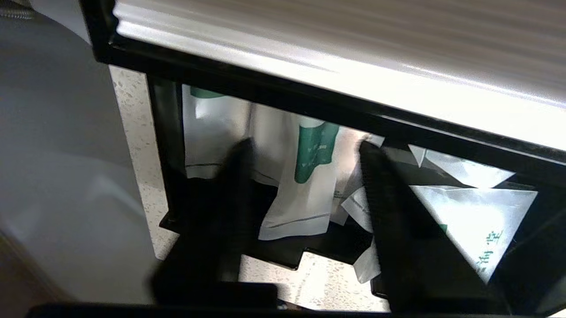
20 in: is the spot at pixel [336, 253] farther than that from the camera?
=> no
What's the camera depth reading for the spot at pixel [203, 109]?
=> 5.6 in
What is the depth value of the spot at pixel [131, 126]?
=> 8.1 in
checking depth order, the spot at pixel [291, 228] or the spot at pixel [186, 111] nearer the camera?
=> the spot at pixel [186, 111]
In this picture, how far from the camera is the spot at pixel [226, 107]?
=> 5.7 in
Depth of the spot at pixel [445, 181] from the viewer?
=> 5.5 in
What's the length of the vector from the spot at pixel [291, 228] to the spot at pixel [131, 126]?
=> 5.2 in
